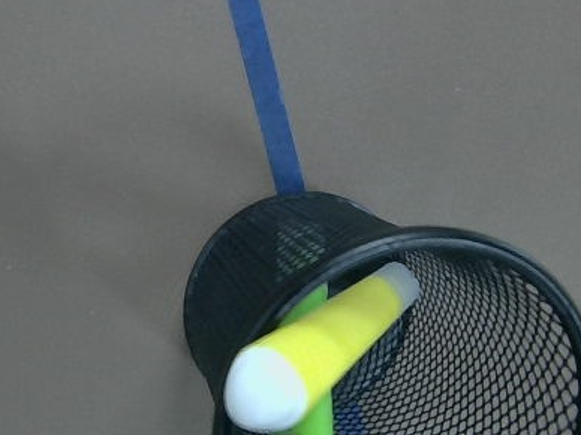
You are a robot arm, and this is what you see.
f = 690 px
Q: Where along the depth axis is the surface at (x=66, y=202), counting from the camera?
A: Its depth is about 8.6 inches.
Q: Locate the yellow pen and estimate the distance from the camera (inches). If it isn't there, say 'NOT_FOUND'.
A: (x=325, y=349), 5.3 inches
